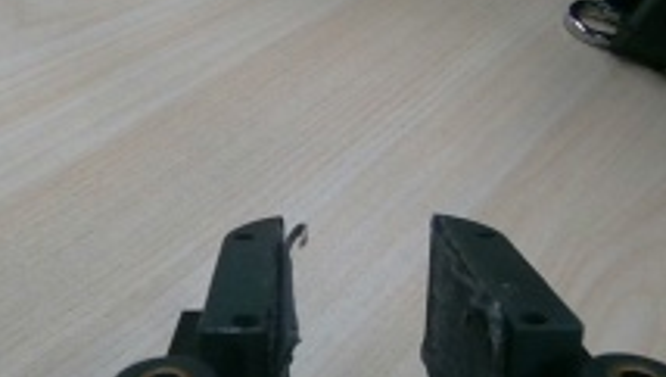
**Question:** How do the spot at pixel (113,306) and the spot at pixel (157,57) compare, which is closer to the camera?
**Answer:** the spot at pixel (113,306)

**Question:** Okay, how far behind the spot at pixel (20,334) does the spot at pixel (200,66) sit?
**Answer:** approx. 6.5 cm

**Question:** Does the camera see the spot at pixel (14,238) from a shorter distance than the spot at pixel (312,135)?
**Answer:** yes

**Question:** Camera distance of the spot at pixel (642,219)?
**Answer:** approx. 19.1 cm

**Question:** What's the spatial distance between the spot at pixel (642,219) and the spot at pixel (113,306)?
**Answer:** approx. 14.3 cm

